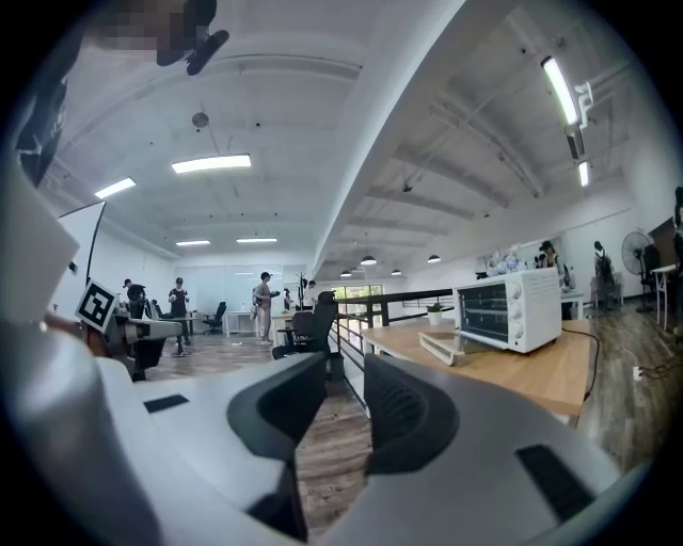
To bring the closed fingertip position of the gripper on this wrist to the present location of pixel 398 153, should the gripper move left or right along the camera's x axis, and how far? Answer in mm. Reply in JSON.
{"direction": "right", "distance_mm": 1056}

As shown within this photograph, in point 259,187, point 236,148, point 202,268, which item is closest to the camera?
point 236,148

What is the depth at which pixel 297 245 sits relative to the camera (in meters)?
5.592

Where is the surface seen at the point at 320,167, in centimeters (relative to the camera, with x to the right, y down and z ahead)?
(-51.9, -227.7, 303.4)

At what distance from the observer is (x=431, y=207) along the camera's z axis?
4577 millimetres

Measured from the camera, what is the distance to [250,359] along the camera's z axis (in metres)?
2.611

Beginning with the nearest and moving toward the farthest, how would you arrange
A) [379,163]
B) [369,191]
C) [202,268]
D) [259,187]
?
[379,163]
[259,187]
[369,191]
[202,268]

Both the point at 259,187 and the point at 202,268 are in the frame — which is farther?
the point at 202,268

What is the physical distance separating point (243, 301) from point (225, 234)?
2.533 meters

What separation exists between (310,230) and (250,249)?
2.252 m

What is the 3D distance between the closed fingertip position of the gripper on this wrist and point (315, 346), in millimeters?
1770

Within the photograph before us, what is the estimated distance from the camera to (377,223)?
218.83 inches

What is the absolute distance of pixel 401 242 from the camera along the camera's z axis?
22.476 ft

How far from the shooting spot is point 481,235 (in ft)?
16.306

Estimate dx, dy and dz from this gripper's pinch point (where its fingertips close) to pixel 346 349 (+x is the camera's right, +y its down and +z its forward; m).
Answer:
(0.025, 1.054, 2.147)

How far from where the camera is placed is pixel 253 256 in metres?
5.206

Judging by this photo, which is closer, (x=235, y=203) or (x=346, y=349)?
(x=346, y=349)

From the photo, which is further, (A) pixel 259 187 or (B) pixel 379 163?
(A) pixel 259 187

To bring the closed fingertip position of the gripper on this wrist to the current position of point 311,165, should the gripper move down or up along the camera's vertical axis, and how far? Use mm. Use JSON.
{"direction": "up", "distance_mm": 2339}

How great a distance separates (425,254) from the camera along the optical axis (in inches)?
284.87

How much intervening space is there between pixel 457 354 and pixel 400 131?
140.8 centimetres

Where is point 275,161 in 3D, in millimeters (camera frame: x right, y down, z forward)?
(-1391, -2279, 2692)

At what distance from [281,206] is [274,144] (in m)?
2.109

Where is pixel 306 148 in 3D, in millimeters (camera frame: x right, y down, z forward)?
(-714, -2354, 2506)

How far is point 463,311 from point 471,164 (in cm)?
406.8

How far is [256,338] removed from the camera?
4360 mm

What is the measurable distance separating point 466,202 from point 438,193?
4.316 feet
